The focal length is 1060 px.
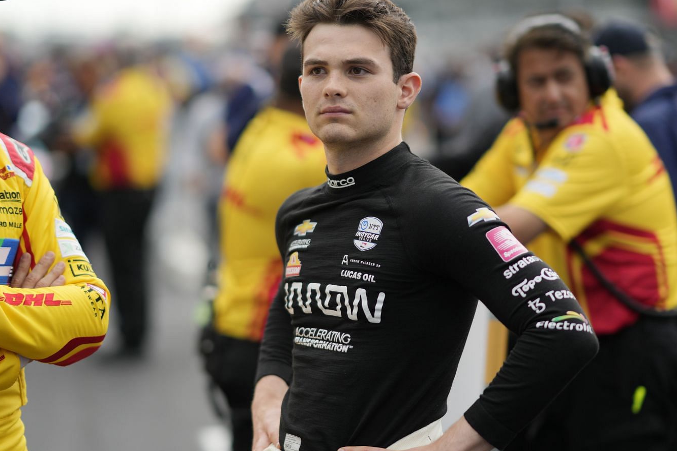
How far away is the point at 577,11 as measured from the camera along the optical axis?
14.9ft

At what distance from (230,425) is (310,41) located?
2342 millimetres

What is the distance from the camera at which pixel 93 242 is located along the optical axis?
15.2 m

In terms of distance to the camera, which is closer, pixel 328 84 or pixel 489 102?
pixel 328 84

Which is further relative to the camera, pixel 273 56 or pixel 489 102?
pixel 489 102

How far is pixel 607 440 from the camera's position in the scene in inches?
151

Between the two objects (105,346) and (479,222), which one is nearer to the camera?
(479,222)

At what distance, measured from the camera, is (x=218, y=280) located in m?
4.95

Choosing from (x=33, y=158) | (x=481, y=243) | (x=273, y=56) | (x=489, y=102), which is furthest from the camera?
(x=489, y=102)

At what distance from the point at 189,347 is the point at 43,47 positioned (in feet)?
123

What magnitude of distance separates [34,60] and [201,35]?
537 cm

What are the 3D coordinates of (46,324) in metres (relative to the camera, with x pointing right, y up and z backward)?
(-0.76, -0.26, -2.77)

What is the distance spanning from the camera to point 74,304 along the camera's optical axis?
2.86 meters

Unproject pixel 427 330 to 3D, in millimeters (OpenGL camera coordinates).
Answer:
(205, -243, -2454)

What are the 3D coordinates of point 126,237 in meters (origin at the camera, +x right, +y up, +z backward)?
(-1.84, -0.10, -9.24)

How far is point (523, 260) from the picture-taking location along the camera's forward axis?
237 cm

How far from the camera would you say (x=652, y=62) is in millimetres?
5244

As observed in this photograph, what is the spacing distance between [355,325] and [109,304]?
78 cm

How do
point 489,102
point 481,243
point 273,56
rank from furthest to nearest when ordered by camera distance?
point 489,102, point 273,56, point 481,243

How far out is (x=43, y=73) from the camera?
58.9 feet

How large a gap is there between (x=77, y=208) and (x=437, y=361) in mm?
10034

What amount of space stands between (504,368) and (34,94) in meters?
14.2

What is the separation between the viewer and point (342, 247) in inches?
101
